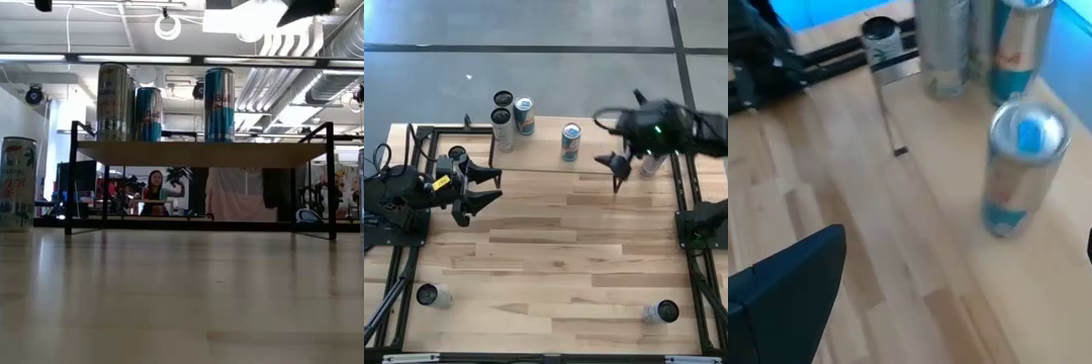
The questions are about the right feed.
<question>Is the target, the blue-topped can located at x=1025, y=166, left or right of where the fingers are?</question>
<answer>Right</answer>
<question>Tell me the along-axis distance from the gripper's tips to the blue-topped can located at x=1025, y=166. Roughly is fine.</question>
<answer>11 centimetres</answer>
